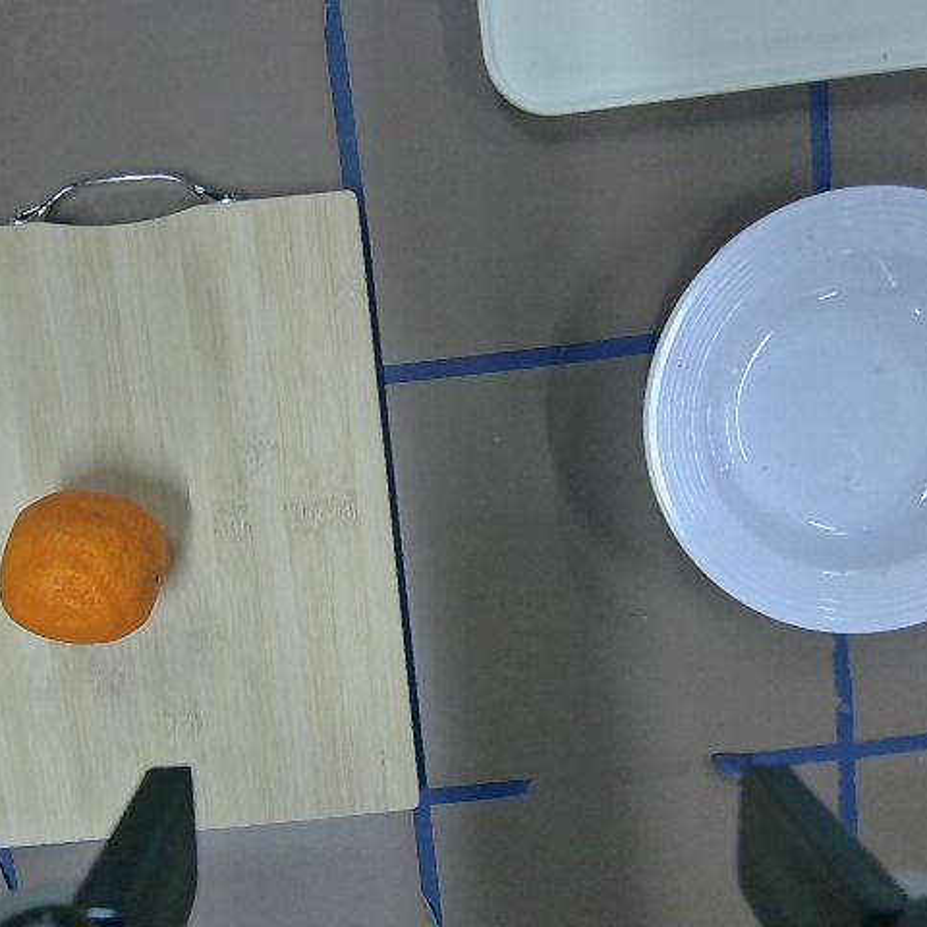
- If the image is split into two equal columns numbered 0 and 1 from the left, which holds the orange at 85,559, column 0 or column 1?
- column 0
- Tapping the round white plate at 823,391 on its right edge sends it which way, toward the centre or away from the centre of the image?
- toward the centre
